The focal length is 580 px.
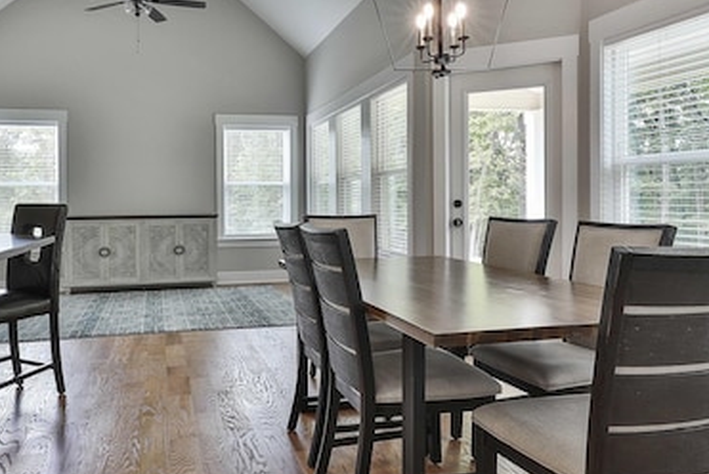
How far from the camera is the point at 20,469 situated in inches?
90.6

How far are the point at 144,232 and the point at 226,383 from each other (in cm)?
386

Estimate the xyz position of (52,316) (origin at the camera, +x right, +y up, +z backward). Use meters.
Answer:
(-1.64, -0.43, -3.05)

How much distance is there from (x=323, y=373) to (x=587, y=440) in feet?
3.76

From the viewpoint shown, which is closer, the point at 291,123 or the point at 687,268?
the point at 687,268

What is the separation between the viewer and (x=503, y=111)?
13.8ft

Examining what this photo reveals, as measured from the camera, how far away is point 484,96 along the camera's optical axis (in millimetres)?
4210

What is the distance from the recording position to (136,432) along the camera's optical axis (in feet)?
8.79

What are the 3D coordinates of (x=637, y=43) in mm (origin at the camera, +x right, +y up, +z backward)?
(1653, 1149, -3475)

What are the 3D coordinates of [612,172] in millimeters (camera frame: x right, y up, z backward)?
(1599, 410, -3727)

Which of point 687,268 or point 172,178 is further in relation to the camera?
point 172,178

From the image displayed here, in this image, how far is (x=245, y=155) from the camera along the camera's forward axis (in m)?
7.41

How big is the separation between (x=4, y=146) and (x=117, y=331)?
132 inches

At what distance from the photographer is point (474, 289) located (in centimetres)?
216

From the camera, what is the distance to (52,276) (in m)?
3.07

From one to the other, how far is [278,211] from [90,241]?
92.1 inches

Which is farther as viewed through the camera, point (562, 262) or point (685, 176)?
point (562, 262)

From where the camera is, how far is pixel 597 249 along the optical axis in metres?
2.59

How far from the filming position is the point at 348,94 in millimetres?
5833

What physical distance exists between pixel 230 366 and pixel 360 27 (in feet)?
11.3

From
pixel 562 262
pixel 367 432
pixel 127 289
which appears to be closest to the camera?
pixel 367 432

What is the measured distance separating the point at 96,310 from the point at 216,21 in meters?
3.86

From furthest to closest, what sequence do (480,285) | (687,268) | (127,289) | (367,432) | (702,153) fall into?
1. (127,289)
2. (702,153)
3. (480,285)
4. (367,432)
5. (687,268)
